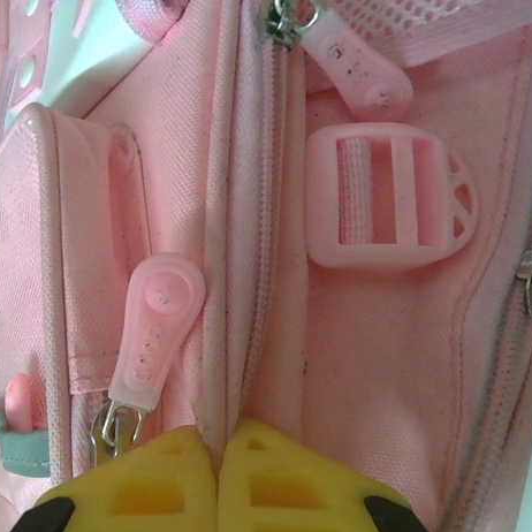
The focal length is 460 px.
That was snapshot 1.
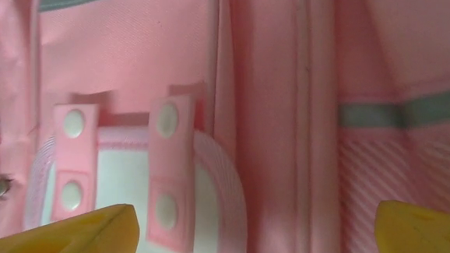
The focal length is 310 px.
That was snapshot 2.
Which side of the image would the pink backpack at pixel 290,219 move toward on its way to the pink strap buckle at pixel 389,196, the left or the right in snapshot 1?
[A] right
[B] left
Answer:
[A]
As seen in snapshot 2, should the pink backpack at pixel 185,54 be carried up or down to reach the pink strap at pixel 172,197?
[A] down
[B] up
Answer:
[A]
